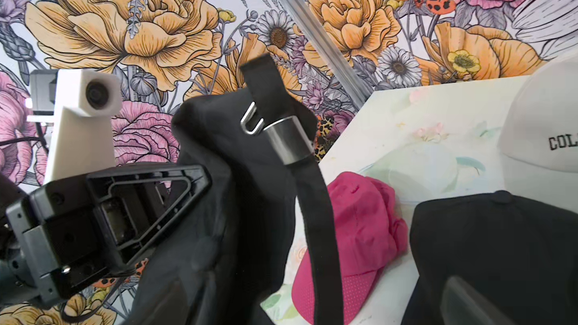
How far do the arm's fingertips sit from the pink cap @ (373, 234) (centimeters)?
It measures 31.6 centimeters.

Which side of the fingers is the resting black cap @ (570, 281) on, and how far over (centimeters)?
Close to 18.1 centimeters to the right.

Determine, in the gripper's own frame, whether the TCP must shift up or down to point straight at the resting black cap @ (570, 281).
You'd move down.

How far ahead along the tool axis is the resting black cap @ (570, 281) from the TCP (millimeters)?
About 66 millimeters.

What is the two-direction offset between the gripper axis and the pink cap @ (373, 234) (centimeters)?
You'd move 8.3 centimeters to the right and 20.6 centimeters down.

